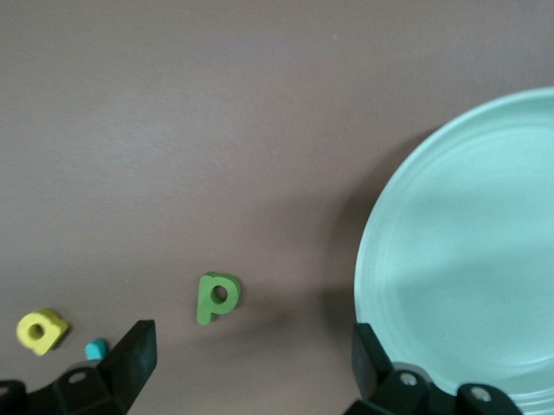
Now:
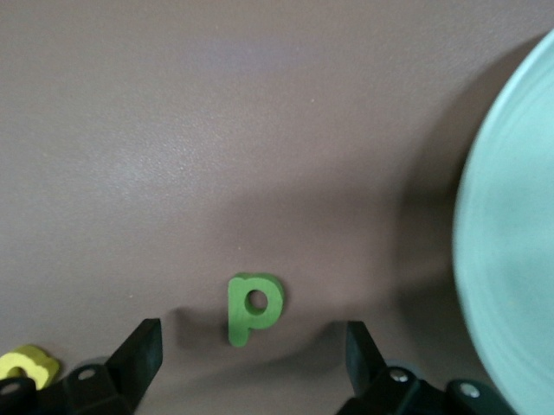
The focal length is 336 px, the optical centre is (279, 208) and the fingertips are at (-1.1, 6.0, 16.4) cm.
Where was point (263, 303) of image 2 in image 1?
[224, 296]
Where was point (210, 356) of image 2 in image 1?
[182, 330]
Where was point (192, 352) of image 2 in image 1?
[169, 326]
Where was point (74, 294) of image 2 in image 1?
[84, 274]
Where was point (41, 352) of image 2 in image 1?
[56, 315]
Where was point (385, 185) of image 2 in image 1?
[323, 217]
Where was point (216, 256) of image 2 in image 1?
[194, 258]
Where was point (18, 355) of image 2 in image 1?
[38, 315]
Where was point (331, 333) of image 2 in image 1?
[270, 321]
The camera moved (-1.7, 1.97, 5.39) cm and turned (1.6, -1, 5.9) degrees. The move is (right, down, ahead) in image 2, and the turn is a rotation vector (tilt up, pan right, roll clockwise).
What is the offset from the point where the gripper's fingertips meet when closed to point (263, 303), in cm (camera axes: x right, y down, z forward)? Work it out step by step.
In image 1: (224, 296)
Lens distortion: small
Without the rotation = (224, 296) rotated by (-1.6, 1, -5.9) degrees = (239, 311)
Parallax in x = 239 - 263 = -24 px
Pixels from centre = 239 - 279 = -40 px
Depth = (focal length * move right - pixels from centre * move ahead) / parallax = (336 * (-1.7) - (-40) * 5.39) / (-24) = (-571.2 - (-215.6)) / (-24) = -355.6 / (-24) = 14.8 cm
Right of the camera = (x - centre x) * depth / focal length = (263 - 279) * 14.8 / 336 = -0.7 cm
Down from the camera = (y - centre y) * depth / focal length = (303 - 208) * 14.8 / 336 = 4.2 cm
Offset = (right, down, depth) - fingertips = (-0.7, 4.2, 14.8) - (-1.1, 6.0, 16.4) = (0.4, -1.8, -1.6) cm
Would the fingertips close on that exact spot? no
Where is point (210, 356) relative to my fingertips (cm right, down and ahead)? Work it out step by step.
In image 1: (182, 330)
Lens distortion: small
Without the rotation = (182, 330) rotated by (-1.6, 1, -5.9) degrees = (201, 349)
Parallax in x = 201 - 210 = -9 px, too small to triangulate
Estimated depth: about 15.9 cm
Right of the camera = (x - centre x) * depth / focal length = (210 - 279) * 15.9 / 336 = -3.3 cm
Down from the camera = (y - centre y) * depth / focal length = (356 - 208) * 15.9 / 336 = 7.0 cm
Offset = (right, down, depth) - fingertips = (-3.3, 7.0, 15.9) - (-1.1, 6.0, 16.4) = (-2.2, 1.0, -0.5) cm
Would the fingertips close on that exact spot? maybe
